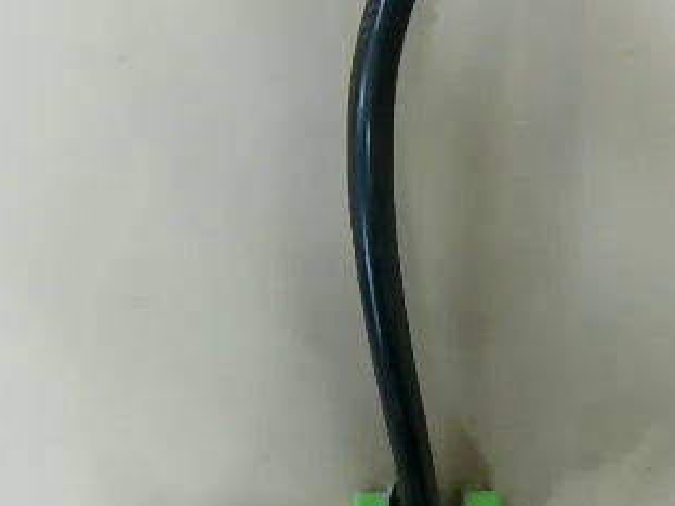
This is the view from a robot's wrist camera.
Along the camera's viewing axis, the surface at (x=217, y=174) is 145 mm out.
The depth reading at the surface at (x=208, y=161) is 144 mm.
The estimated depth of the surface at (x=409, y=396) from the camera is 128 mm.
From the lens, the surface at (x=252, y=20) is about 138 mm away.
